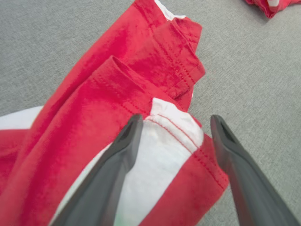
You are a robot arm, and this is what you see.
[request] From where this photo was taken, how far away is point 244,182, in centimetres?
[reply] 6.1 centimetres.
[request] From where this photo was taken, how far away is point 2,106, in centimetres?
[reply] 13.2 centimetres.
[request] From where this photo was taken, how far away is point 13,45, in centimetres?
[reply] 15.8 centimetres.
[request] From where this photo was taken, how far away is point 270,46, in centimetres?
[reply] 20.6 centimetres.
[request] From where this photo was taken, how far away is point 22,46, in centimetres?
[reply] 15.8 centimetres.
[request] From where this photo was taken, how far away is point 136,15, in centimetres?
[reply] 16.7 centimetres.
